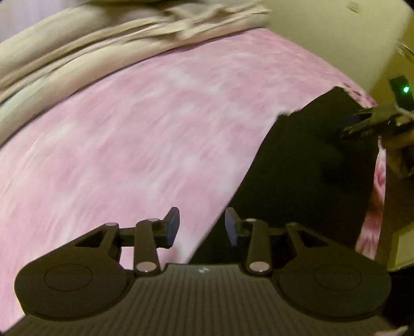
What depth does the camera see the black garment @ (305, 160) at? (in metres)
approximately 0.349 m

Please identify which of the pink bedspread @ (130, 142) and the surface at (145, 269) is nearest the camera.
the surface at (145, 269)

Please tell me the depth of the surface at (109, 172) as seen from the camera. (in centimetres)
approximately 29.8 cm

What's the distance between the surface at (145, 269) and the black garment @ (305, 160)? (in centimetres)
approximately 36.9 cm

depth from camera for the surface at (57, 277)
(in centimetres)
approximately 4.4 cm

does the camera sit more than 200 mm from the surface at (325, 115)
yes

